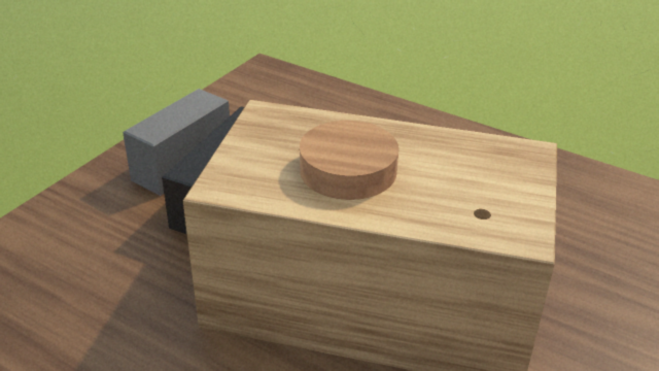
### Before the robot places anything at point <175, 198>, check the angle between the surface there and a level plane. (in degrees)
90

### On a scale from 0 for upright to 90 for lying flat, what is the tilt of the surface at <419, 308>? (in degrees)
0

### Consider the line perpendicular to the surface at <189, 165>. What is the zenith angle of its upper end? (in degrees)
0

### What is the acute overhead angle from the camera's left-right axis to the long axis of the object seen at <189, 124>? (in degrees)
54

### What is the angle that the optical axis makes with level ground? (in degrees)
37

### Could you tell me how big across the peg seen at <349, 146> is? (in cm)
4

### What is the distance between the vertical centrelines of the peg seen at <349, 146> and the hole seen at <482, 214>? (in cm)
5

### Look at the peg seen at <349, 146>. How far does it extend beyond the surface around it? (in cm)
1

